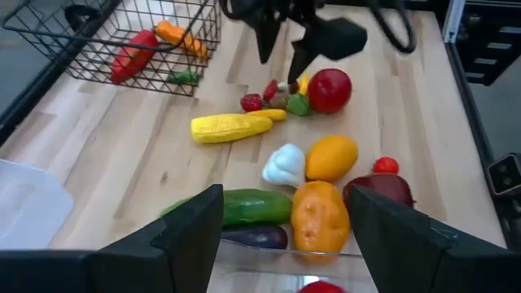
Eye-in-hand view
Prompt: Quick one, camera's view: which side of the potato is farther from the gripper, right or left?
Response: right

Prompt: Sweeping your gaze down the frame from its upper edge, which would you notice first, the potato or the white bulb?
Response: the white bulb

Prompt: Which of the potato or the white bulb has the larger y coordinate if y increases upward in the image?
Response: the white bulb

